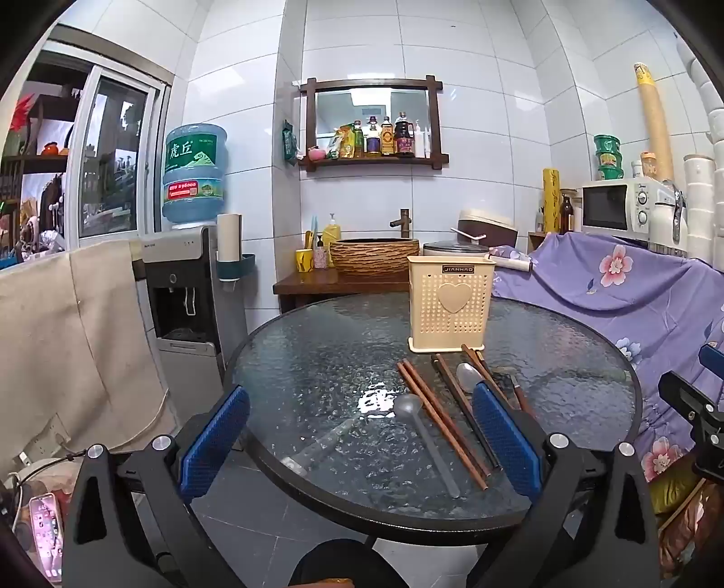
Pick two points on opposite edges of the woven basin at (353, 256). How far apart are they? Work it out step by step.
True span ≈ 13.7 cm
Edge pixels: (374, 238), (374, 274)
Apparent span = 274 - 238 = 36 px
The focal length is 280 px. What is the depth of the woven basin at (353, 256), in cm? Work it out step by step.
Distance = focal length · true span / apparent span = 280 · 13.7 / 36 = 106.6 cm
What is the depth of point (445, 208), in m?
1.368
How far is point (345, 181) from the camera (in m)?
1.360
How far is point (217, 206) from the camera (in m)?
0.931
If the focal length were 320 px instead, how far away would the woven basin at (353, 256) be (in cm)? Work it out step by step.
Distance = focal length · true span / apparent span = 320 · 13.7 / 36 = 121.8 cm
